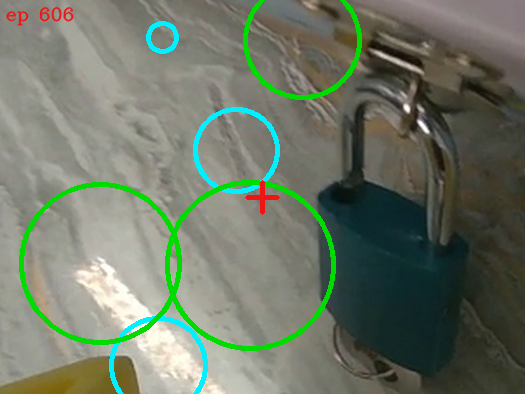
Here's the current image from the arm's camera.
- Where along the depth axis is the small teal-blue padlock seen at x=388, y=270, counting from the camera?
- Approx. 3.9 inches
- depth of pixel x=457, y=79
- Approx. 2.7 inches
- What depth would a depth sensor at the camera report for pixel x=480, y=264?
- Approx. 4.7 inches
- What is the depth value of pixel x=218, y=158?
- Approx. 5.5 inches
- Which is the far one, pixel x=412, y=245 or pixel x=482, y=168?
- Pixel x=482, y=168
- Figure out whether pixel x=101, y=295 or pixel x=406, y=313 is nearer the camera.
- Pixel x=406, y=313
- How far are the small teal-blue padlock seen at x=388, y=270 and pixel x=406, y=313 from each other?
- Approx. 0.3 inches
